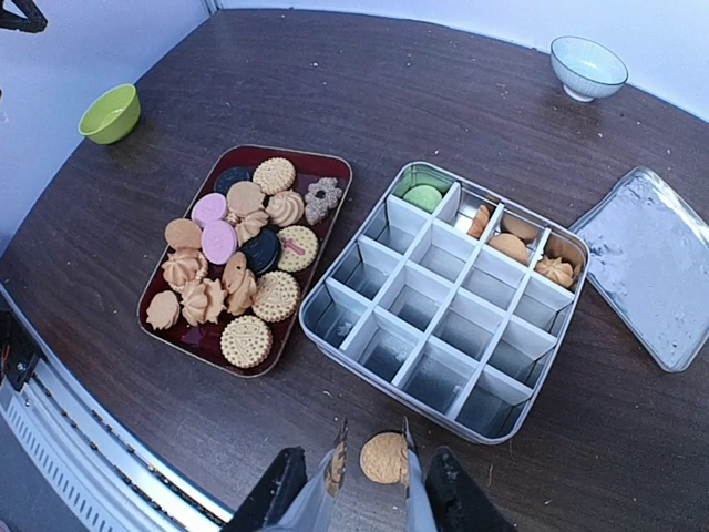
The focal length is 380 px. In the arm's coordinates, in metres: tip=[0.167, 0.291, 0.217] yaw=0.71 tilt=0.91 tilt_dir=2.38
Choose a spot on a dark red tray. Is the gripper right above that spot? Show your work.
Dark red tray: pixel (197, 343)
Going straight down, the gripper lands at: (398, 451)
Offset right in the picture ≈ -0.185 m
Offset up in the picture ≈ 0.093 m
Picture right, in the arm's axes = (cos(yaw), sin(yaw)) = (cos(0.71), sin(0.71)) = (0.758, 0.652)
Picture up, in the arm's axes = (-sin(yaw), cos(yaw)) = (-0.652, 0.758)
Move = offset right · picture right + offset up · picture up = -0.185 · (0.758, 0.652) + 0.093 · (-0.652, 0.758) = (-0.201, -0.050) m
Target = tip + move = (0.167, 0.291) + (-0.201, -0.050) = (-0.034, 0.241) m
Length of the move = √((-0.201)² + (-0.050)²) = 0.207 m
Lined up (within 0.02 m)? 0.207 ≥ 0.02, so no
